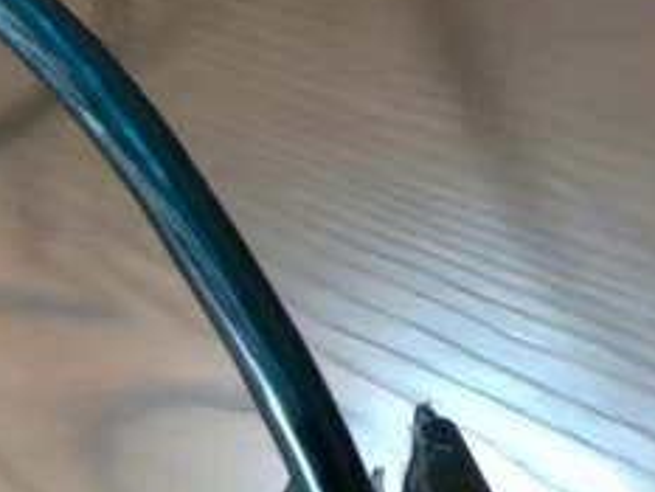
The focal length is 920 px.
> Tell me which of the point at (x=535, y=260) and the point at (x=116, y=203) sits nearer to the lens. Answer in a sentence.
Between the point at (x=535, y=260) and the point at (x=116, y=203), the one more in the foreground is the point at (x=535, y=260).
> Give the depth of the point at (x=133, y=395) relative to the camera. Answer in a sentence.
Along the camera's viewing axis, the point at (x=133, y=395) is 28.5 cm out.
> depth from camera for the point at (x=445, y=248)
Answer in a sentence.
Measured from the camera, the point at (x=445, y=248) is 23.2 cm away.
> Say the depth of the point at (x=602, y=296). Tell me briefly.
The point at (x=602, y=296) sits 21.4 cm from the camera.
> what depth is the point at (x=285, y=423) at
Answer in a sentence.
Along the camera's viewing axis, the point at (x=285, y=423) is 7.9 cm out.
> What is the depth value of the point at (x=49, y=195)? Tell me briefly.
The depth of the point at (x=49, y=195) is 29.7 cm.
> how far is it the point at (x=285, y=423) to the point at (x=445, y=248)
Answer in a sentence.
distance from the point at (x=285, y=423) to the point at (x=445, y=248) is roughly 15.7 cm
